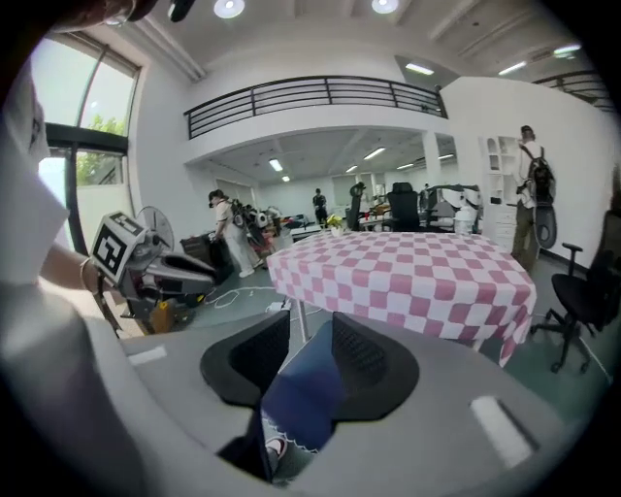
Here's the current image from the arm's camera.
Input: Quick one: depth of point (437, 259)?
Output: Around 1.5 ft.
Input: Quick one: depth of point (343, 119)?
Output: Around 7.0 ft.
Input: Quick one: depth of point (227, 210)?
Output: Around 6.1 ft.
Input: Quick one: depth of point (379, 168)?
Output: Around 18.1 ft.
